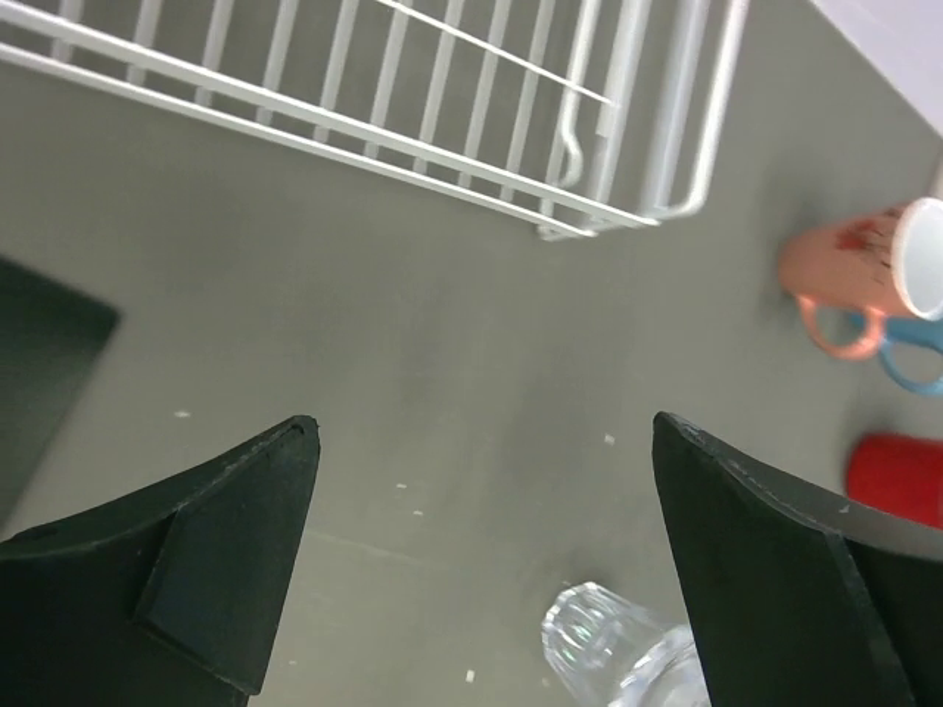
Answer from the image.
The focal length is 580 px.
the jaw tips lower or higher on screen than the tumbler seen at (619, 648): higher
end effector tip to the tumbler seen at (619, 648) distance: 12.1 inches
